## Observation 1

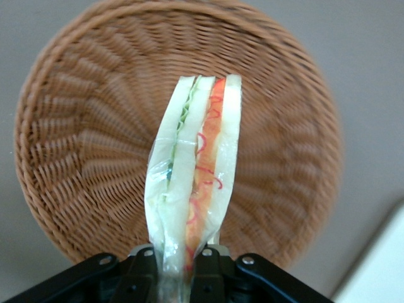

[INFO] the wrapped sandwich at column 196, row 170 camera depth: 13.9 cm
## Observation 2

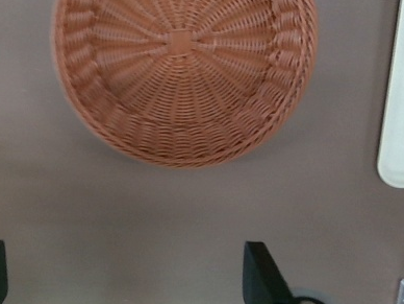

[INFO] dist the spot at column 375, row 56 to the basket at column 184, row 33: 23.2 cm
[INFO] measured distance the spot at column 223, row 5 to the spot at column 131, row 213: 31.0 cm
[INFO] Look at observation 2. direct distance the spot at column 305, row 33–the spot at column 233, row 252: 32.7 cm
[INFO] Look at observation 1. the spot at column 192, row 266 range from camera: 11.9 cm
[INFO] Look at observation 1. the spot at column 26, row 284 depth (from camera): 31.9 cm
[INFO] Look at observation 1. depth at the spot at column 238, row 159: 26.0 cm
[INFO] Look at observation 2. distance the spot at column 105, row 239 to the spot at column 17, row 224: 13.4 cm
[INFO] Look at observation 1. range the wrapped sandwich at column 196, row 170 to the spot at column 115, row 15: 14.3 cm
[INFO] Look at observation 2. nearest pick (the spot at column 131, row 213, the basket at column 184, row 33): the basket at column 184, row 33
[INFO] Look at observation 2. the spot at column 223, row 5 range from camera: 46.4 cm
